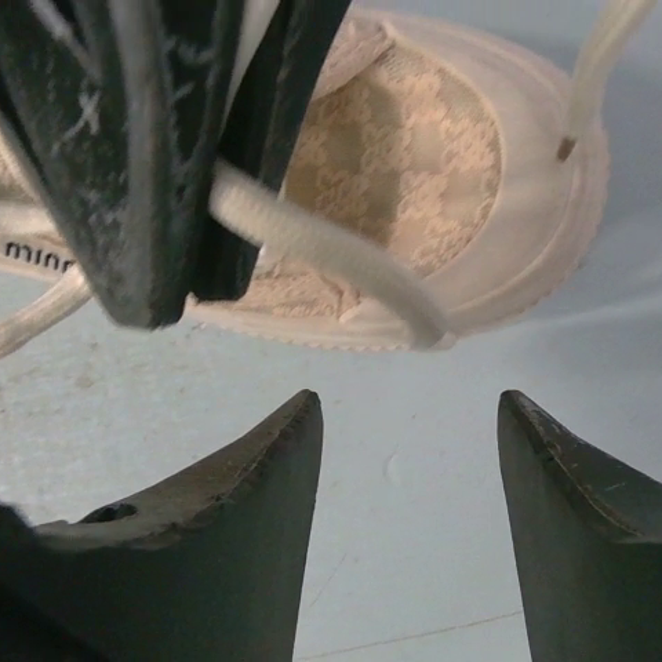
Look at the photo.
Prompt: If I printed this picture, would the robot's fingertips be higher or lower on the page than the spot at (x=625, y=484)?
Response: The robot's fingertips are higher in the picture.

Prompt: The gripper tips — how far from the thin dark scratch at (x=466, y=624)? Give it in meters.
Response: Estimated at 0.114 meters.

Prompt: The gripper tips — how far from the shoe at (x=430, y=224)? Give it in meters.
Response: Estimated at 0.047 meters.

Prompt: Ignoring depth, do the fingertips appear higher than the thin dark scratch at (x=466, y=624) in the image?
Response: Yes.

